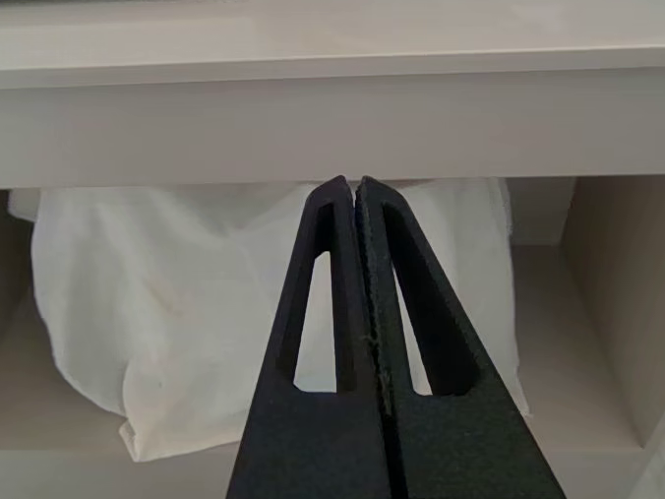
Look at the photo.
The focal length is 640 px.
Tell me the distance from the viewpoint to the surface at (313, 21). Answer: 0.44 m
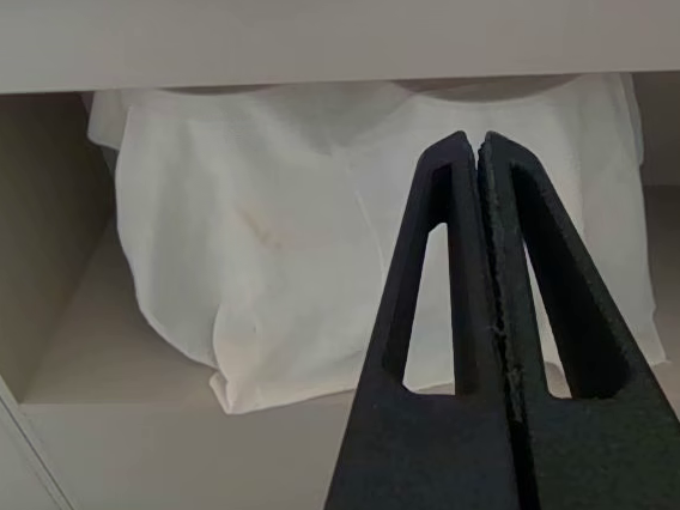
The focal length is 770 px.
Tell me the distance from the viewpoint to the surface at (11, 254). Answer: 0.86 m
